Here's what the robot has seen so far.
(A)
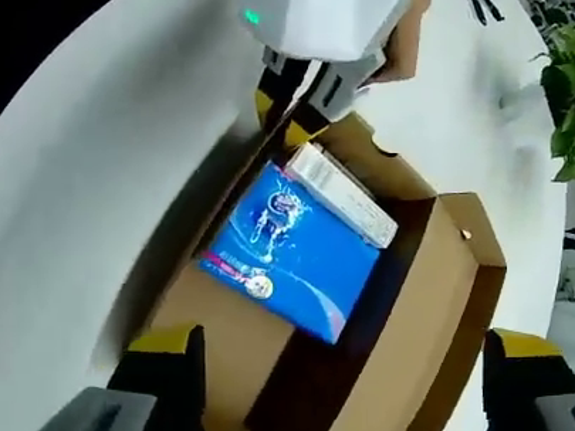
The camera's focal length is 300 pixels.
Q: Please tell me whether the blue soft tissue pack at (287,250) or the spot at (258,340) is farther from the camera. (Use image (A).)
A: spot at (258,340)
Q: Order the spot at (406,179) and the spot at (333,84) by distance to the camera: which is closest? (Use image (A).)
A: spot at (333,84)
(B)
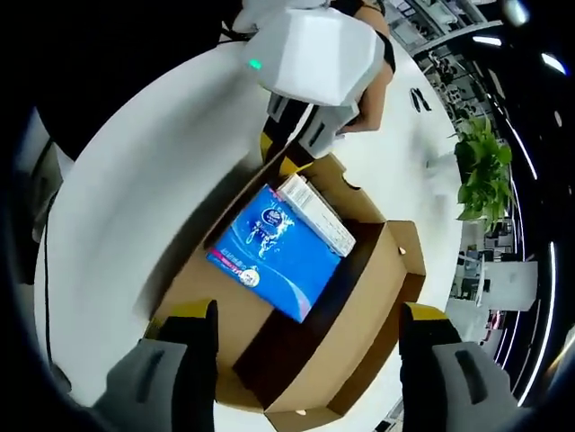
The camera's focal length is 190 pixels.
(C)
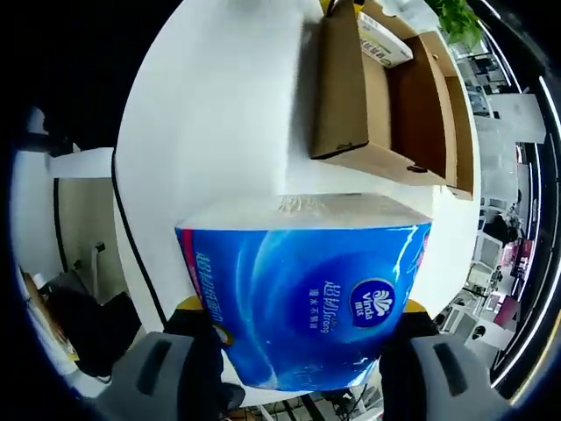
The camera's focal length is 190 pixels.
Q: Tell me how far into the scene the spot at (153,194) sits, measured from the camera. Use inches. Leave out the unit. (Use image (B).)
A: 7.0
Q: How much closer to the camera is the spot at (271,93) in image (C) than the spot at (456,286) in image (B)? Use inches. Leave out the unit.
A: 92.9
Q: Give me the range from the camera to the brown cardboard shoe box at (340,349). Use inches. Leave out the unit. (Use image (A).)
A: 9.5
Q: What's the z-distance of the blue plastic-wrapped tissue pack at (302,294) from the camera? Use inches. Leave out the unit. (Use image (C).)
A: 2.3
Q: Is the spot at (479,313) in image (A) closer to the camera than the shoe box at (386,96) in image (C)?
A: No.
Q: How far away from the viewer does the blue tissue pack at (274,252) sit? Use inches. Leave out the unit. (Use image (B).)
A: 7.5
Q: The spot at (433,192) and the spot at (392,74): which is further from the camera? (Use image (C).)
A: spot at (433,192)
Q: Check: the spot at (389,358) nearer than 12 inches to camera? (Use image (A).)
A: Yes.
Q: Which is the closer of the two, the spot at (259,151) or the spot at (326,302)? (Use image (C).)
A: spot at (326,302)
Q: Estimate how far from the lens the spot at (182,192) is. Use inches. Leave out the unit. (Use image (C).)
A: 6.1
